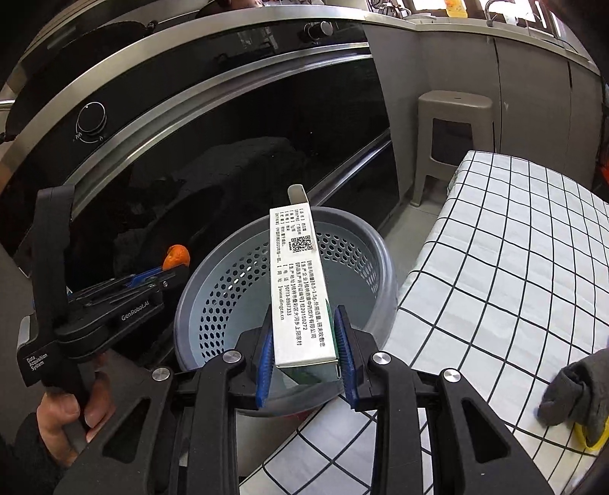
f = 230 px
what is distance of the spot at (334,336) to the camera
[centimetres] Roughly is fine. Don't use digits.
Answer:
Ten centimetres
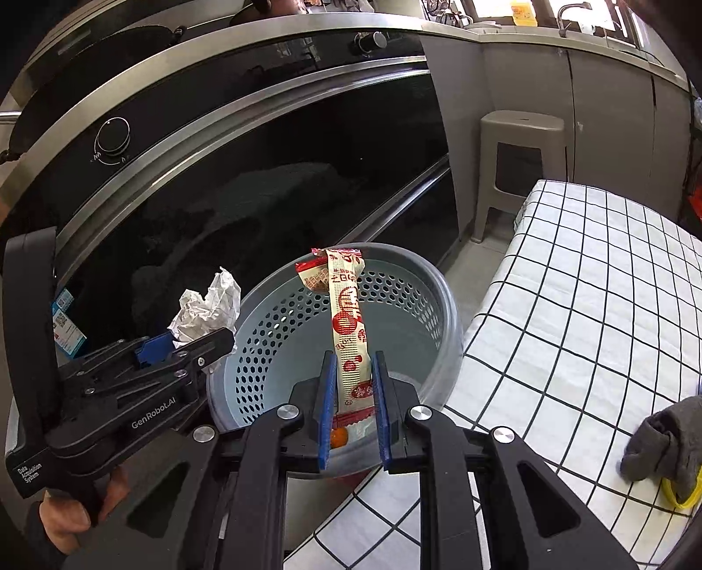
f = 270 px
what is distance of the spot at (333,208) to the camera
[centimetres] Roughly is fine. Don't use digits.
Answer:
Forty-five centimetres
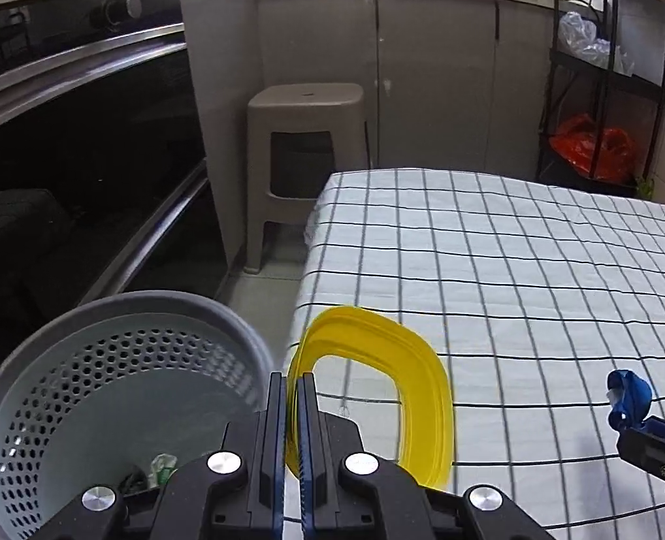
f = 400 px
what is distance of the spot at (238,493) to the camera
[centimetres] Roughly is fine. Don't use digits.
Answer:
Seven centimetres
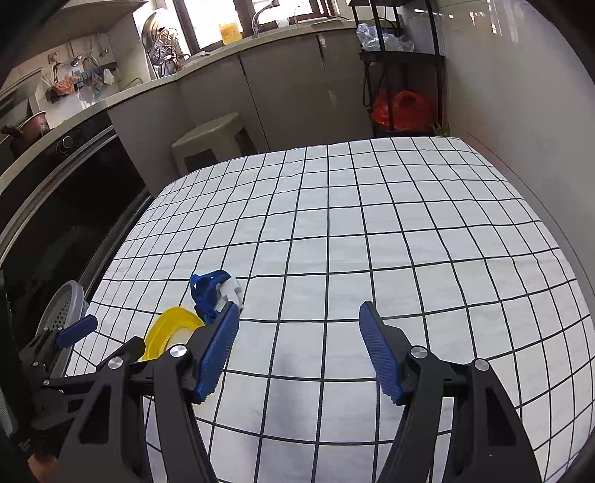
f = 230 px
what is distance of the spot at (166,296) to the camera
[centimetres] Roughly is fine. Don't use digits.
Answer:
Twenty-three centimetres
